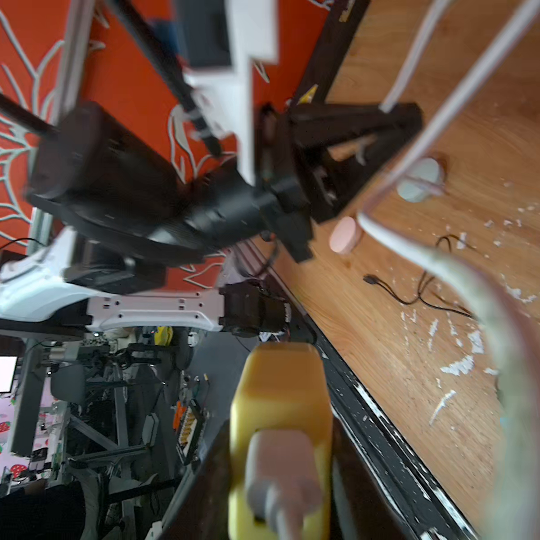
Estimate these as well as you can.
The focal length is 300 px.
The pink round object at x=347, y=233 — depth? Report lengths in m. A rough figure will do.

0.49

